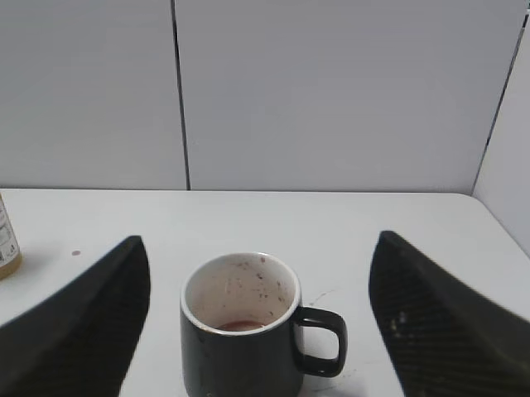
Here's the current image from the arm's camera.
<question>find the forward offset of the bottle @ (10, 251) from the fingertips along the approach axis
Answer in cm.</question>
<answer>Around 25 cm</answer>
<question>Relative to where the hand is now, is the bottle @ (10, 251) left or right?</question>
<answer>Left</answer>
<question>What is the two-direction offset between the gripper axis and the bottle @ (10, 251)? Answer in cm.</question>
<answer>Left 25 cm / down 16 cm</answer>
